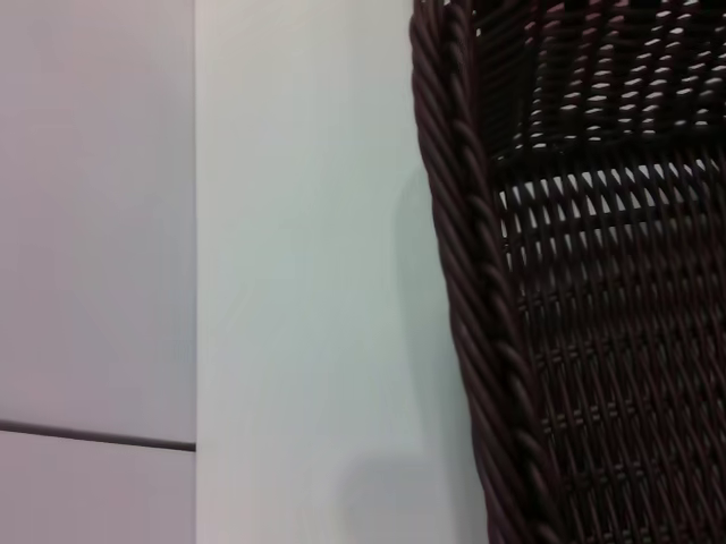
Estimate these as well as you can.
What depth does the camera see pixel 363,19 at?
Answer: around 431 mm
How much depth separates pixel 371,520 from pixel 306,125?
Answer: around 60 mm
how far away is pixel 602,155 from the camera in this shot
Answer: around 384 mm
I need the actual distance from pixel 263,70 to pixel 551,167, not the on-screen one.
Answer: around 184 mm
How far off is pixel 263,70 from whoever took this picture?
Answer: around 429 mm
Give the depth of pixel 551,167 relative to the camera.
Answer: around 382 mm
